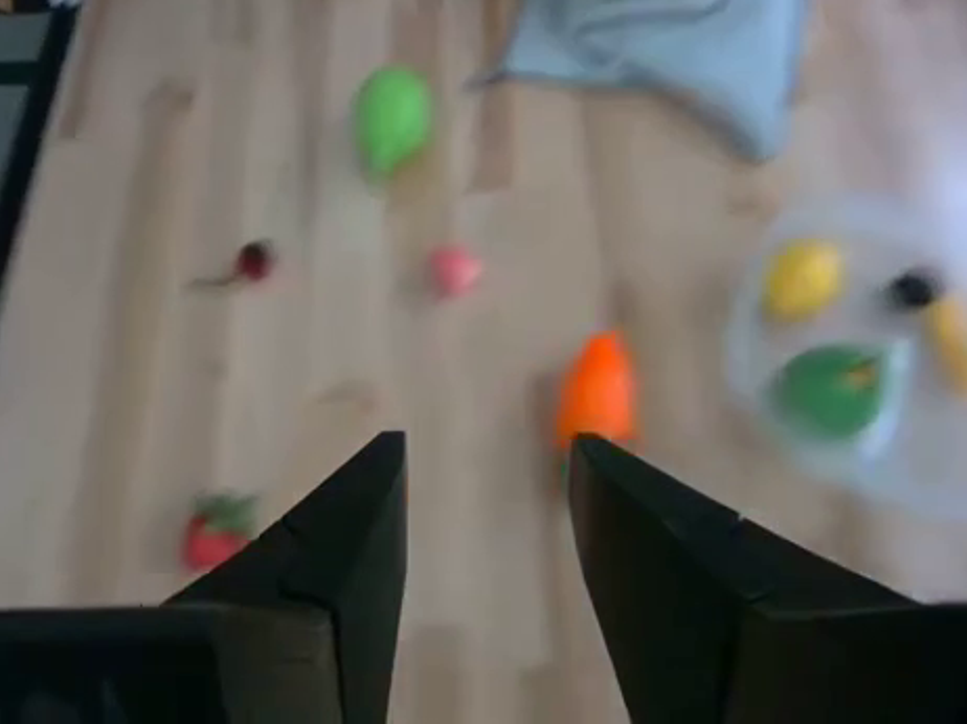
Query: Is it wrong to say that the red strawberry at [218, 532] sits left of the yellow lemon at [804, 281] from the camera's point of view?
A. no B. yes
Result: A. no
Query: Moving sideways, through which edge could the yellow lemon at [804, 281] leave the frame only after the longer trip: right or left?
A. right B. left
Result: B. left
Query: To centre the red strawberry at [218, 532] in view, should the wrist camera pan left or right?
A. left B. right
Result: A. left
